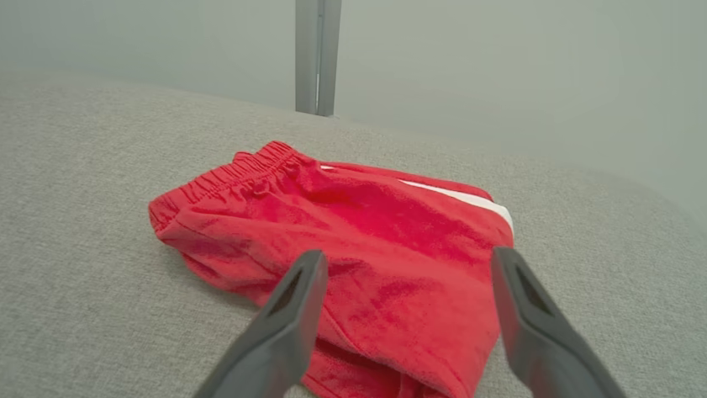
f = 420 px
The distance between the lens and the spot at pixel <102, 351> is 19.8 centimetres.
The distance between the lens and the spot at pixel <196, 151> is 35.2 centimetres.
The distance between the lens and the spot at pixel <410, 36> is 65.9 centimetres.
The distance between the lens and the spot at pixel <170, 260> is 24.7 centimetres.
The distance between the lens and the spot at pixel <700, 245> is 34.0 centimetres.
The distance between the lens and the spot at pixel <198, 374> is 19.4 centimetres.
